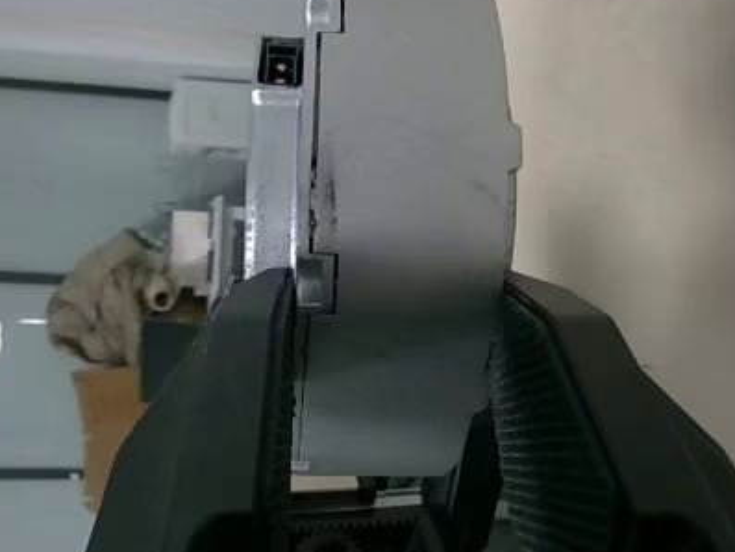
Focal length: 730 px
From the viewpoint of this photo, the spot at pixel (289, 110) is 10.6 cm away.
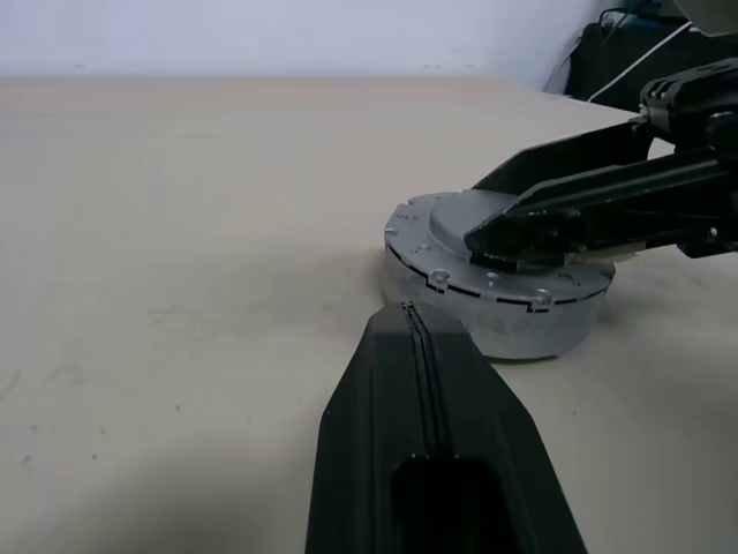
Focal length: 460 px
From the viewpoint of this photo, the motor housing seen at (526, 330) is 15.6 cm away.
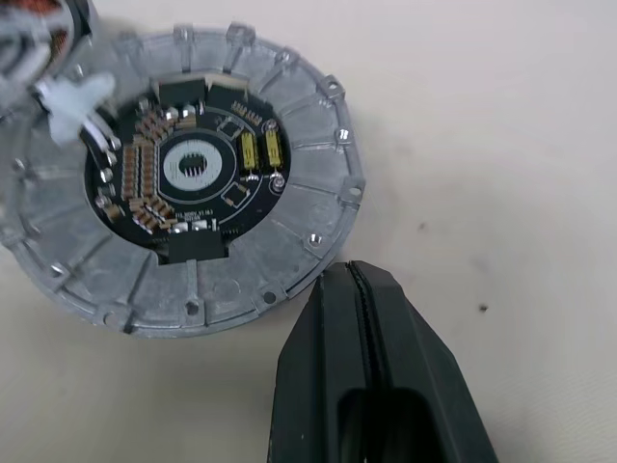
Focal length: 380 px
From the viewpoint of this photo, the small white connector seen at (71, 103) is 10.2 cm away.
